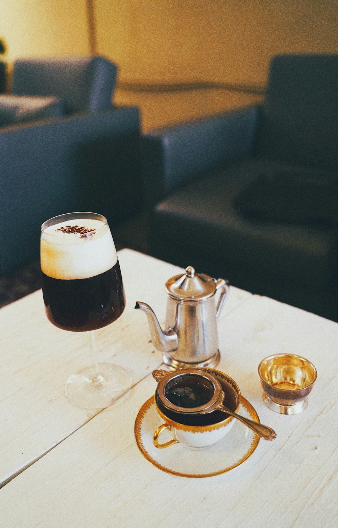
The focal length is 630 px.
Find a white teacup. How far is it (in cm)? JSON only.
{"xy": [195, 430], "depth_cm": 63.8}
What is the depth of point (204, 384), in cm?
67.9
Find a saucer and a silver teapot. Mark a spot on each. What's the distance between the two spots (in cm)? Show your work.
Saucer: pixel (196, 455), depth ≈ 66.7 cm
Silver teapot: pixel (189, 321), depth ≈ 77.6 cm
Difference in the image plane ≈ 13.3 cm
Depth difference = 77.6 − 66.7 = 10.9 cm
Distance = √(difference in the image plane² + depth difference²) = √(13.3² + 10.9²) = 17.2 cm
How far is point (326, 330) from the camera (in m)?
0.865
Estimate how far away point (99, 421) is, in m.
0.720
